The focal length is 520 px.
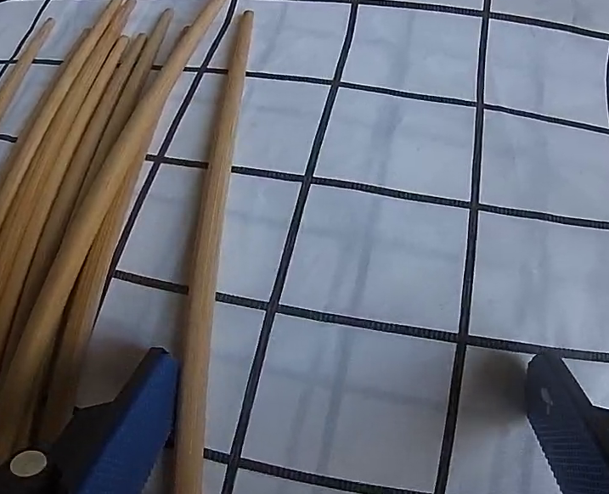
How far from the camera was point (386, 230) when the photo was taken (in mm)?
136

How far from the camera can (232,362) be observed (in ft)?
0.402

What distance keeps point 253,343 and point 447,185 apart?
68mm

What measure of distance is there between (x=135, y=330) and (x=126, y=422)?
0.139ft

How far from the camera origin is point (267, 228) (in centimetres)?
13.9

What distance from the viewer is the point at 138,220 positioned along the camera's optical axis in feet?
0.471

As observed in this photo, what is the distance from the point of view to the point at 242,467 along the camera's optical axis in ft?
0.363

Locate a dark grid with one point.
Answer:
[519,182]

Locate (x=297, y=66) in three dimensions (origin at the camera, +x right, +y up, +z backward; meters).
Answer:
(-0.003, 0.060, -0.167)

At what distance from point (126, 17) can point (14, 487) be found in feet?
0.561

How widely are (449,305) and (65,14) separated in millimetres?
192

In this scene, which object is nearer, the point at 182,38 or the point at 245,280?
the point at 245,280

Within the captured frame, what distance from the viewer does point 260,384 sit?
11.9 centimetres

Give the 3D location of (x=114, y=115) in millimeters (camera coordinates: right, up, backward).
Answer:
(-62, 42, -159)

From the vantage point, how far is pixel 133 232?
142mm

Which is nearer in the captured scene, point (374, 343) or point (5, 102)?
point (374, 343)

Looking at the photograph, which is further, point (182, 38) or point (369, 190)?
point (182, 38)

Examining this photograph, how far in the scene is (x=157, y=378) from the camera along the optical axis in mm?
105
